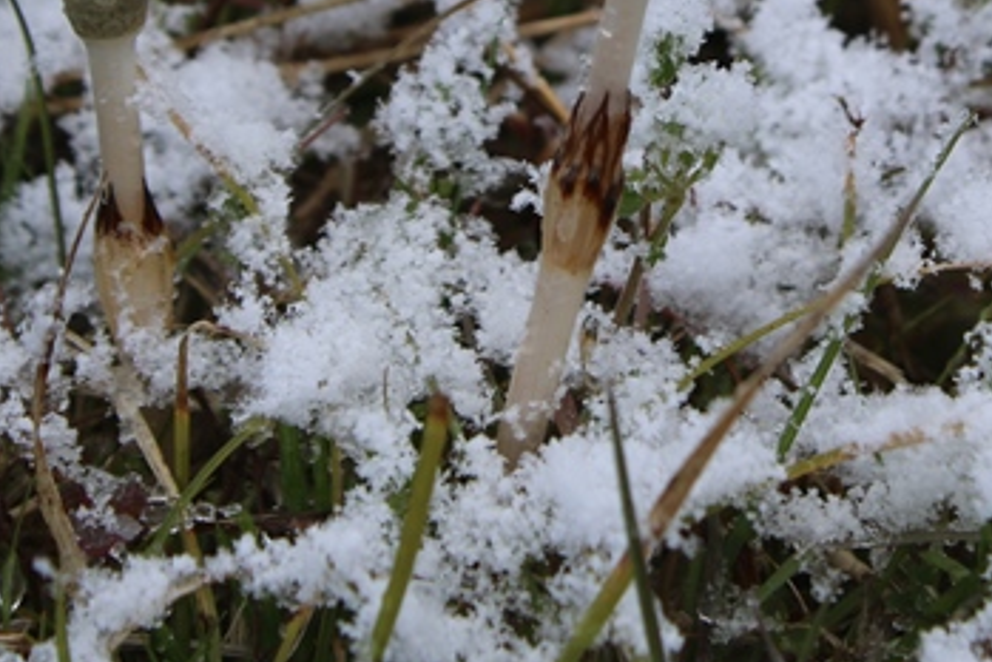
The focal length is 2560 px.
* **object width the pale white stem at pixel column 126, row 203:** 6 mm
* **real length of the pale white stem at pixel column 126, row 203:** 36 mm
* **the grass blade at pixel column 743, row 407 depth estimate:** 258 mm
